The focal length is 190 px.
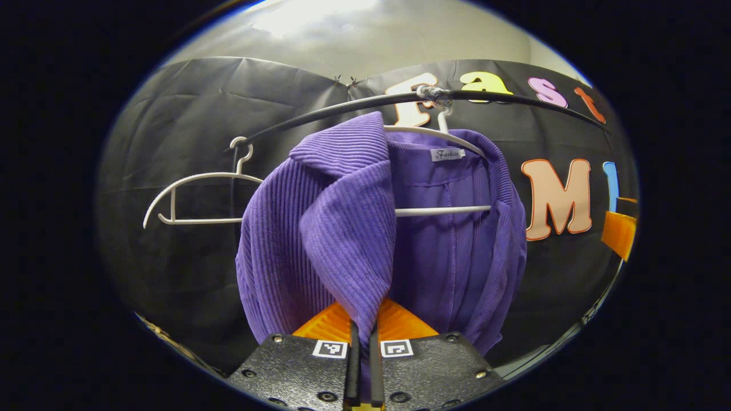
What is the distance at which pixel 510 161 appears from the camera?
45.8cm

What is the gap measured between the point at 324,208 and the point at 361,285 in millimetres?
54

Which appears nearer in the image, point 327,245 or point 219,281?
point 327,245

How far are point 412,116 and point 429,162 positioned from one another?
0.632 m

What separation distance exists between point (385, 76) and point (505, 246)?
1.110 m

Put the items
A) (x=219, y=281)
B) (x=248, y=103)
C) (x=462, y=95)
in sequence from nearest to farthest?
(x=462, y=95), (x=219, y=281), (x=248, y=103)

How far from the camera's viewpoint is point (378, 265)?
0.102 metres

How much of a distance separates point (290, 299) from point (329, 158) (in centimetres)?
11.4

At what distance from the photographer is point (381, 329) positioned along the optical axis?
3.16 inches

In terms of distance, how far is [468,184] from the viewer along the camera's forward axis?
0.207m

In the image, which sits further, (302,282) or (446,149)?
(446,149)

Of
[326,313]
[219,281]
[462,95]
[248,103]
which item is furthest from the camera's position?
[248,103]

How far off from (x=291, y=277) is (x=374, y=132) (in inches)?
5.27

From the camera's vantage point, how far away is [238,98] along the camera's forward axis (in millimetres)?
428

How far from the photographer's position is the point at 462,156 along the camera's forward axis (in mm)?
200

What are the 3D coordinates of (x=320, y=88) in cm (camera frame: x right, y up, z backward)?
(-24.2, 72.7, -75.6)

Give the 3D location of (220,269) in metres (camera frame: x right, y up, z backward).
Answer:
(-0.452, -0.218, -0.404)

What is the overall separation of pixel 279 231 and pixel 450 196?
0.185m

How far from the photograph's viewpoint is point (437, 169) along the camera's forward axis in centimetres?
19.9

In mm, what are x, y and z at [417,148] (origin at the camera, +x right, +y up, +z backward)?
(58, 76, -191)

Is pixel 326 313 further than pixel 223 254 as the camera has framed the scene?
No

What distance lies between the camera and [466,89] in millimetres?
518

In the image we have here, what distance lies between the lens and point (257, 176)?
51.8 centimetres
